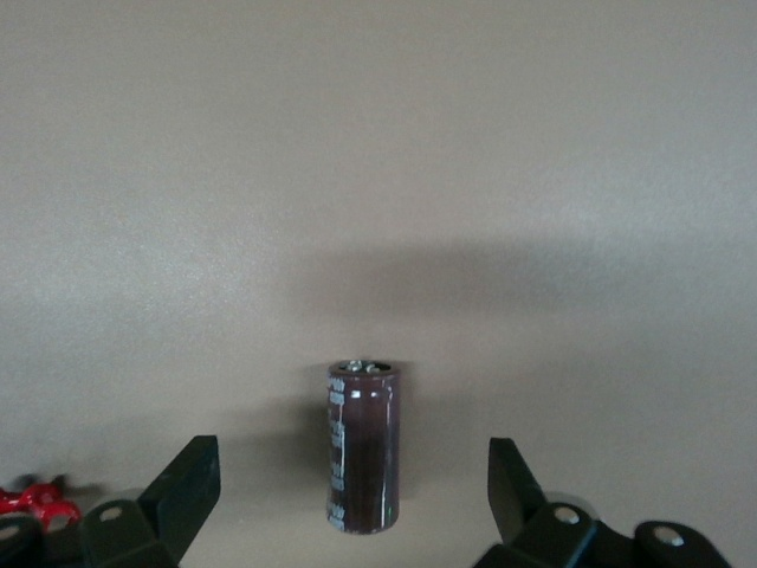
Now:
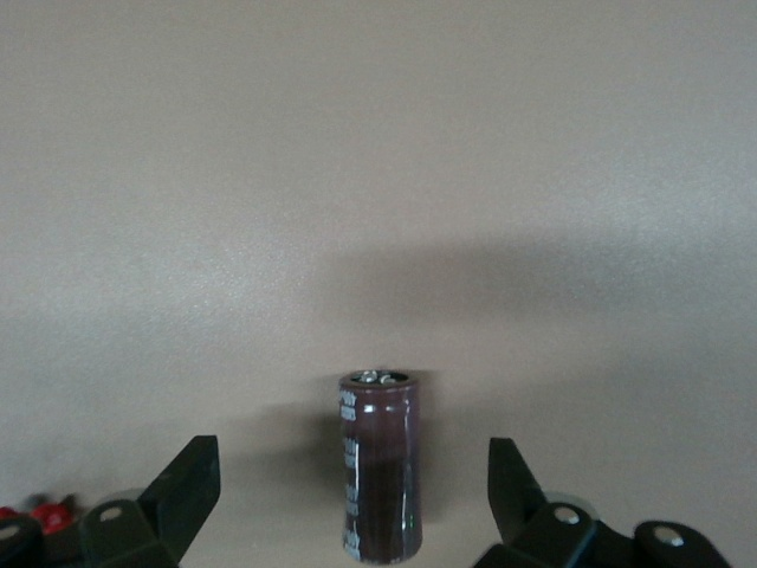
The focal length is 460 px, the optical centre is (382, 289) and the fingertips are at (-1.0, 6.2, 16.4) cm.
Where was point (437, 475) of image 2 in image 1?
[412, 456]
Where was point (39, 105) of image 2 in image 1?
[39, 96]
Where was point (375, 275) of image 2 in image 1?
[362, 272]
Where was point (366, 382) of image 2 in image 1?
[352, 371]
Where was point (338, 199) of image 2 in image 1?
[330, 201]
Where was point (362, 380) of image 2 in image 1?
[349, 369]
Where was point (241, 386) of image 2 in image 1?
[233, 372]
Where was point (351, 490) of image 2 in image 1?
[338, 467]
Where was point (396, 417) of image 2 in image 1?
[381, 402]
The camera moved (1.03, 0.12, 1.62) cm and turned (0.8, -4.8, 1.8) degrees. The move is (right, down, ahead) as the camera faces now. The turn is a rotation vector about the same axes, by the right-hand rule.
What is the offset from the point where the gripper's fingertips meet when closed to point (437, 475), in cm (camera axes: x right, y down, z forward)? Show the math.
Same point in image 1: (412, 456)
Lens distortion: small, but the shift is too small to rely on once the turn is undone
Depth by eye ≈ 18.3 cm
Right of the camera = (x - centre x) × depth / focal length = (437 - 382) × 18.3 / 460 = 2.2 cm
Down from the camera = (y - centre y) × depth / focal length = (475 - 289) × 18.3 / 460 = 7.4 cm
Offset = (right, down, depth) - fingertips = (2.2, 7.4, 18.3) - (-1.0, 6.2, 16.4) = (3.2, 1.2, 1.9) cm
Between the fingers? no
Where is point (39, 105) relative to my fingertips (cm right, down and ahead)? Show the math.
Same point in image 1: (39, 96)
Lens distortion: small
Without the rotation = (39, 96) rotated by (-0.8, 4.8, -1.8) degrees = (92, 124)
Parallax in x = 92 - 39 = 53 px
Pixels from centre = 92 - 382 = -290 px
Depth = (focal length × move right - pixels from centre × move ahead) / parallax = (460 × 1.03 - (-290) × 1.62) / 53 = (473.8 - (-469.8)) / 53 = 943.6 / 53 = 17.8 cm
Right of the camera ≈ -13.4 cm
Down from the camera ≈ -7.2 cm
Offset = (right, down, depth) - fingertips = (-13.4, -7.2, 17.8) - (-1.0, 6.2, 16.4) = (-12.4, -13.4, 1.4) cm
Between the fingers? no
